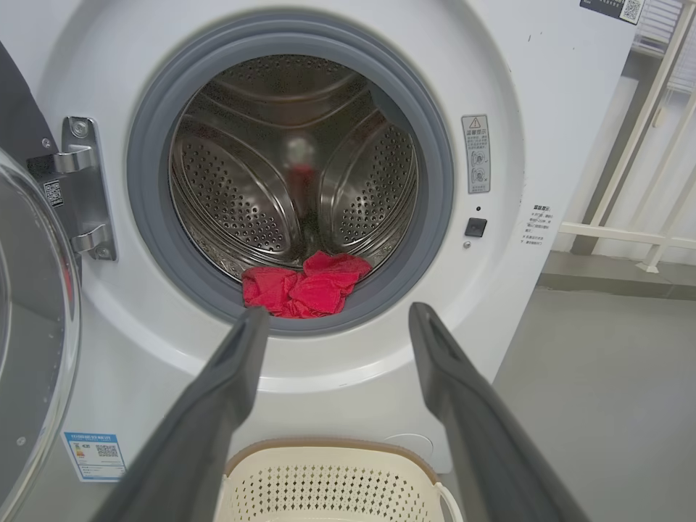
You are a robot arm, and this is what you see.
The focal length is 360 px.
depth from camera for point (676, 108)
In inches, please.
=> about 53.6 inches
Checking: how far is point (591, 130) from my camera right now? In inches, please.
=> about 14.4 inches
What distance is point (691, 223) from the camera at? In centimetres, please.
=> about 153.9 centimetres
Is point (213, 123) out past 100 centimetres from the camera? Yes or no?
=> no
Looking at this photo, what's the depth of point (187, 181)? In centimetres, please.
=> about 71.2 centimetres
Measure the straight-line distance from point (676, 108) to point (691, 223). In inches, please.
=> about 21.0 inches
